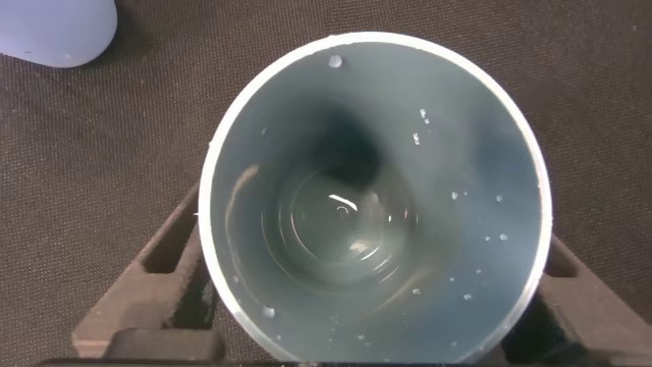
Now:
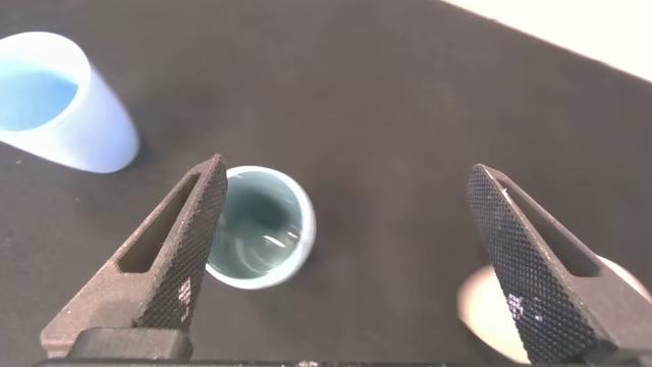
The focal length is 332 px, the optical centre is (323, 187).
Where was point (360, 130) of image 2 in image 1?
[513, 18]
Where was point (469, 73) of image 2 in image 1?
out of view
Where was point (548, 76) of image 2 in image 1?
out of view
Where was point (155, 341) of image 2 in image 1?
on the gripper
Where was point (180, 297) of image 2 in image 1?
on the gripper
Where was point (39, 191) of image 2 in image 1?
out of view
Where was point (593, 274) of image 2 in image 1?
on the gripper
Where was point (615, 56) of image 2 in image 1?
out of view
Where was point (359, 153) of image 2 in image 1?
[509, 60]
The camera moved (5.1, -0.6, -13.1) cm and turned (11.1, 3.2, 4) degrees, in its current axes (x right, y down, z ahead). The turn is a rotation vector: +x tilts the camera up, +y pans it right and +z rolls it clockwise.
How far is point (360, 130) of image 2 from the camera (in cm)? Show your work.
Same point in image 1: (513, 18)
Lens distortion: small
With the camera's turn undone = (513, 18) rotated by (-11.1, -3.2, -4) degrees = (467, 85)
Shift in x = 467 - 360 = 107 px
Pixels from centre = 467 - 323 = 144 px
Depth = (focal length · move right - pixels from centre · move ahead) / shift = (332 · 5.1 - 144 · (-13.1)) / 107 = (1693.2 - (-1886.4)) / 107 = 3579.6 / 107 = 33.5 cm
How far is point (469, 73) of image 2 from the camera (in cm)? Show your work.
Same point in image 1: out of view, so can't triangulate
Estimated depth ≈ 36.0 cm
